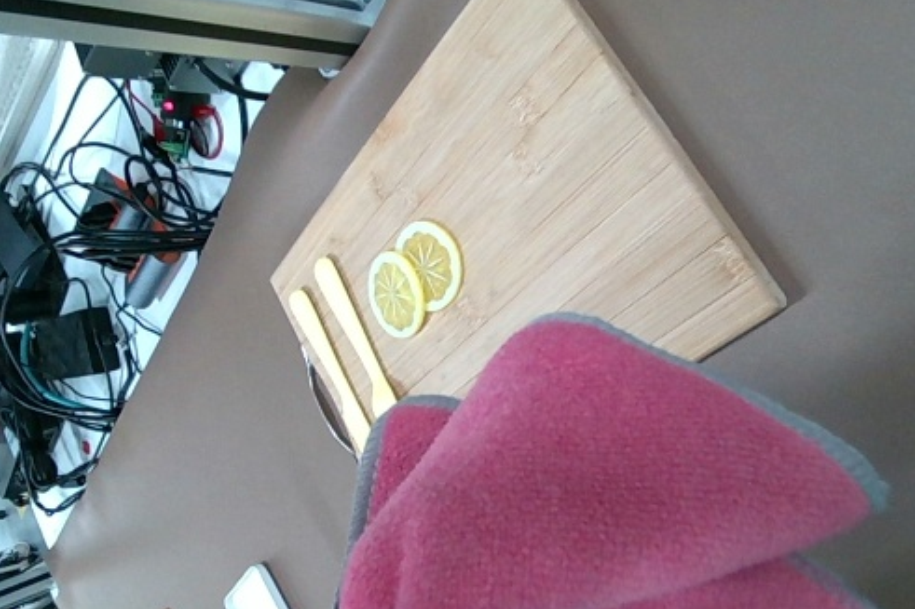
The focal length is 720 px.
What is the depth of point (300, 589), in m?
0.679
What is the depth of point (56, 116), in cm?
88.1
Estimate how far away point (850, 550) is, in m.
0.334
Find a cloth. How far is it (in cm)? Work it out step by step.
Position in the image: (600, 516)
Edges: (343, 583), (864, 462)
Size in the image = √((864 − 343)² + (583 − 462)²) = 535 px
Actual size ≈ 10.7 cm
Distance = focal length × actual size ÷ size in the image = 720 × 10.7 ÷ 535 = 14.4 cm
